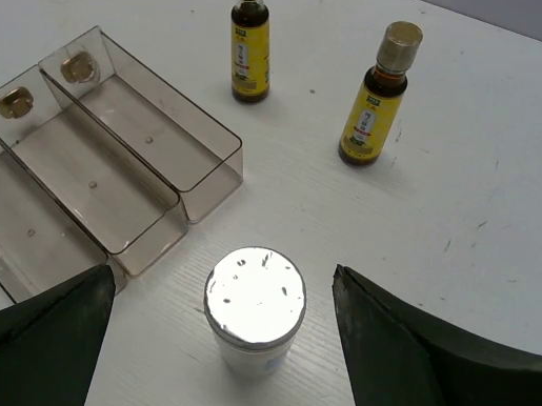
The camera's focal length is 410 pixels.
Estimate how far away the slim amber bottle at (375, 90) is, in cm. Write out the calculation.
Actual size ≈ 3.6 cm
Edges: (361, 85), (400, 101)
Size in the image = √((400 - 361)² + (101 - 85)²) = 42 px
Depth = focal length · actual size / size in the image = 410 · 3.6 / 42 = 35.1 cm
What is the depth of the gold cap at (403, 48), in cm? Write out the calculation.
Actual size ≈ 2.7 cm
Edges: (383, 40), (416, 53)
Size in the image = √((416 - 383)² + (53 - 40)²) = 35 px
Depth = focal length · actual size / size in the image = 410 · 2.7 / 35 = 31.6 cm
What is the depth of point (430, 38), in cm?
51.8
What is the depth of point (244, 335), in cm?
22.0
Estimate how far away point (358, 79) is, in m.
0.490
